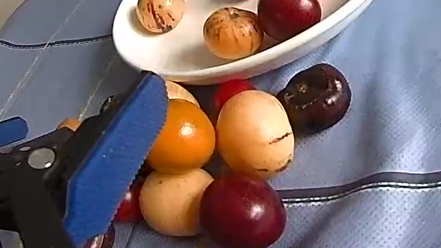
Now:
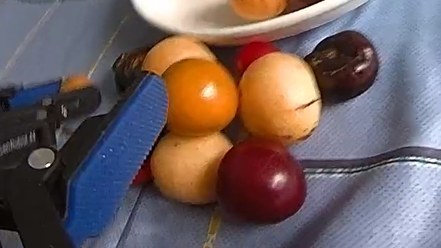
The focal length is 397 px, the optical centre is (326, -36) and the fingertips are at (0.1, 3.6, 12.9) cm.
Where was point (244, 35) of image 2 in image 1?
[221, 74]
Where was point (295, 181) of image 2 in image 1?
[274, 211]
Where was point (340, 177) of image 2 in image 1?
[318, 205]
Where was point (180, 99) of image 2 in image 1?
[160, 139]
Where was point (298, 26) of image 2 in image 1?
[271, 62]
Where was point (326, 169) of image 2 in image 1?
[303, 198]
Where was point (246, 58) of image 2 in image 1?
[223, 97]
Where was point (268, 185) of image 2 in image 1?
[247, 215]
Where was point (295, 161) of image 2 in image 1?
[273, 192]
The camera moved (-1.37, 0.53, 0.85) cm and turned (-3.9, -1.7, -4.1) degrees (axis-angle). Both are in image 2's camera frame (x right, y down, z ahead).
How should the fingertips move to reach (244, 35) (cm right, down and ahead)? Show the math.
Same point in image 1: (221, 74)
Lens distortion: too large to triangulate
Depth ≈ 21.5 cm
Right of the camera ≈ -4.6 cm
Down from the camera ≈ 3.9 cm
Offset = (right, down, depth) − fingertips = (-4.6, 3.9, 21.5) − (0.1, 3.6, 12.9) = (-4.7, 0.3, 8.6) cm
Between the fingers? no
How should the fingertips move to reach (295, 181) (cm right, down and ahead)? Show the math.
Same point in image 1: (274, 211)
Lens distortion: too large to triangulate
Depth ≈ 14.7 cm
Right of the camera ≈ -1.3 cm
Down from the camera ≈ 9.0 cm
Offset = (right, down, depth) − fingertips = (-1.3, 9.0, 14.7) − (0.1, 3.6, 12.9) = (-1.4, 5.4, 1.8) cm
Between the fingers? no
